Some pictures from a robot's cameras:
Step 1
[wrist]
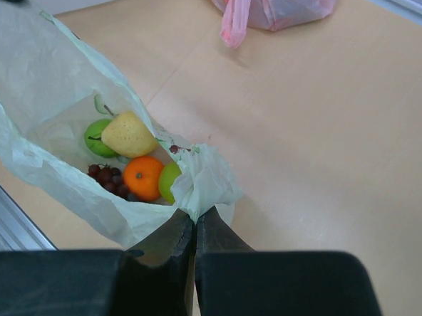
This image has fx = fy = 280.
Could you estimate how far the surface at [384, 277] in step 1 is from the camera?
405mm
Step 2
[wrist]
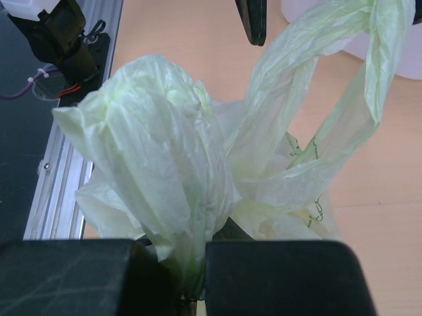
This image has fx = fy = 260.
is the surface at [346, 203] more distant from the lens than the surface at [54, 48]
no
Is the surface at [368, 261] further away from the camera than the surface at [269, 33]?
no
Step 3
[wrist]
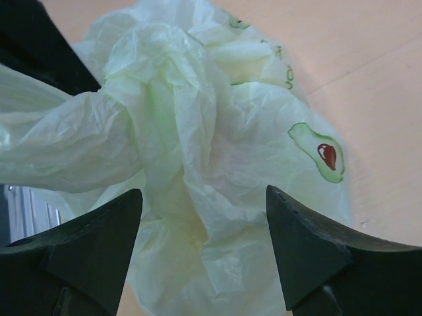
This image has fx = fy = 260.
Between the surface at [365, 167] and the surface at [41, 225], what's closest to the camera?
the surface at [365, 167]
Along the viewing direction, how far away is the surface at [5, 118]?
111mm
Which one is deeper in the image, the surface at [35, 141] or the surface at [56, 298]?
the surface at [35, 141]
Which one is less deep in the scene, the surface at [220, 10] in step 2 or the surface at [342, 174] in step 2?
the surface at [342, 174] in step 2
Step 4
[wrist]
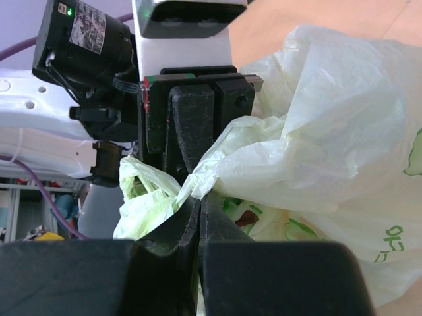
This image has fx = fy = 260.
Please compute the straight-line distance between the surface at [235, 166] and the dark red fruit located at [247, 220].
41mm
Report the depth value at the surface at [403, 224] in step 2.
307mm
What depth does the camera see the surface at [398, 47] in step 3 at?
257mm
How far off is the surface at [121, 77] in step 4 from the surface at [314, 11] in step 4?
258mm
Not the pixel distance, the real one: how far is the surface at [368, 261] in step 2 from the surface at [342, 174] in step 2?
107mm
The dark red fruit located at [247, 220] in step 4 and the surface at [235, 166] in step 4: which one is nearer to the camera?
the surface at [235, 166] in step 4
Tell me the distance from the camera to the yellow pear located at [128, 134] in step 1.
431mm
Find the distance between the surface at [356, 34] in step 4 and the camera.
273mm
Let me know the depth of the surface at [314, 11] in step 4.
317mm
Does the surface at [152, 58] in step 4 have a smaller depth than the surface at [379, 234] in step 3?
yes
